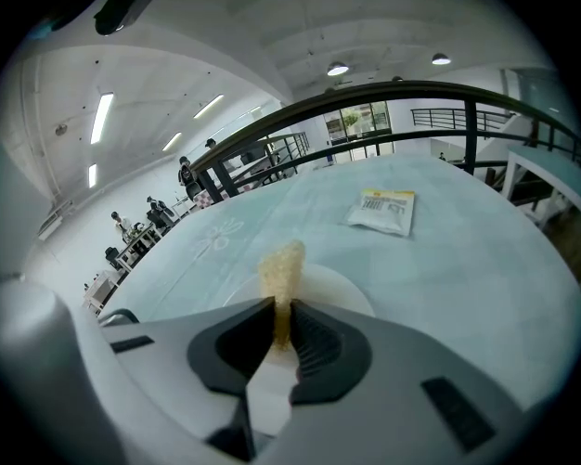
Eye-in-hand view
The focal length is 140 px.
**Question:** Tell me the distance from the viewpoint to the plate seen at (344, 293).
**Answer:** Approximately 5 inches

**Question:** Tell me the distance from the viewpoint to the point at (342, 134).
**Answer:** Approximately 205 inches

**Question:** Tell me the distance from the viewpoint to the sponge seen at (281, 273).
**Answer:** Approximately 4 inches

**Question:** Tell me the distance from the viewpoint to the point at (366, 135).
**Answer:** Approximately 199 inches

**Question:** Tell me the distance from the viewpoint to the packet seen at (384, 210).
**Answer:** Approximately 7 inches

**Question:** Tell me the distance from the viewpoint to the point at (278, 340).
**Answer:** Approximately 4 inches

**Question:** What's the range from the camera to the point at (396, 166)?
**Answer:** Approximately 11 inches

**Question:** What's the distance from my viewpoint to the point at (329, 222)?
**Answer:** Approximately 9 inches

